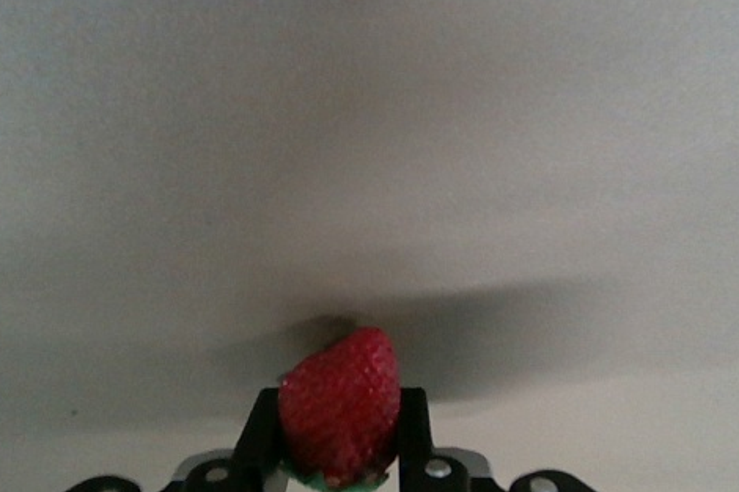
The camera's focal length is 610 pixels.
The red strawberry at (338,400) has a width of 2.7 cm.
